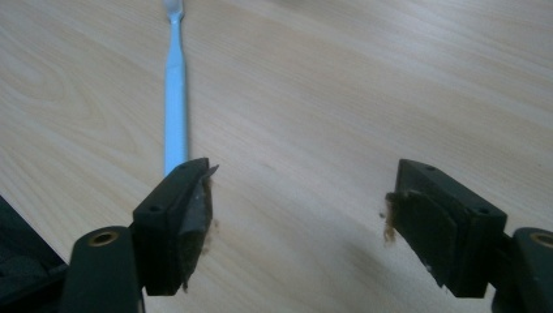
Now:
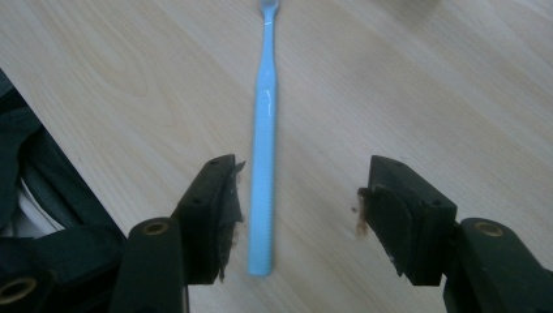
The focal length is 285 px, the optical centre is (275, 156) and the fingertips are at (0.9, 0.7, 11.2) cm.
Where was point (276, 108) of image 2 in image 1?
[184, 82]
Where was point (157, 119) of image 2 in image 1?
[71, 114]
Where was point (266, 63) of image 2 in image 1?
[174, 50]
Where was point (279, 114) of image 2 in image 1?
[188, 87]
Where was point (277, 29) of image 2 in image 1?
[183, 29]
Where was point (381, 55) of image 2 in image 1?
[273, 30]
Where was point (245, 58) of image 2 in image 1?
[156, 52]
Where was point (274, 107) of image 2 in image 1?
[182, 81]
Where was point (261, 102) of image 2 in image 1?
[169, 78]
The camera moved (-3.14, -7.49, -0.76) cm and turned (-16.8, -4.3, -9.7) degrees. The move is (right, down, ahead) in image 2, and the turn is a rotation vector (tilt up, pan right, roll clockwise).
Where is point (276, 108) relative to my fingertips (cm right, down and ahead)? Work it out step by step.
In image 1: (184, 82)
Lens distortion: small
Without the rotation = (184, 82) rotated by (16.8, 4.3, 9.7) degrees = (219, -30)
Parallax in y = -30 - 108 = -138 px
Pixels from centre = -30 - 156 = -186 px
Depth = (focal length · move down - pixels from centre · move ahead) / parallax = (285 · (-7.49) - (-186) · (-0.76)) / (-138) = (-2134.65 - 141.36) / (-138) = -2276.01 / (-138) = 16.5 cm
Right of the camera = (x - centre x) · depth / focal length = (276 - 275) · 16.5 / 285 = 0.1 cm
Down from the camera = (y - centre y) · depth / focal length = (108 - 156) · 16.5 / 285 = -2.8 cm
Offset = (right, down, depth) - fingertips = (0.1, -2.8, 16.5) - (0.9, 0.7, 11.2) = (-0.8, -3.5, 5.3) cm
Between the fingers? no
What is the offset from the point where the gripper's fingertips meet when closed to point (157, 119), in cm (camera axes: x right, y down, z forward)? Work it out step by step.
In image 1: (71, 114)
Lens distortion: small
Without the rotation = (71, 114) rotated by (16.8, 4.3, 9.7) degrees = (100, -9)
Parallax in y = -9 - 119 = -128 px
Pixels from centre = -9 - 156 = -165 px
Depth = (focal length · move down - pixels from centre · move ahead) / parallax = (285 · (-7.49) - (-165) · (-0.76)) / (-128) = (-2134.65 - 125.4) / (-128) = -2260.05 / (-128) = 17.7 cm
Right of the camera = (x - centre x) · depth / focal length = (157 - 275) · 17.7 / 285 = -7.3 cm
Down from the camera = (y - centre y) · depth / focal length = (119 - 156) · 17.7 / 285 = -2.3 cm
Offset = (right, down, depth) - fingertips = (-7.3, -2.3, 17.7) - (0.9, 0.7, 11.2) = (-8.2, -3.0, 6.5) cm
Between the fingers? no
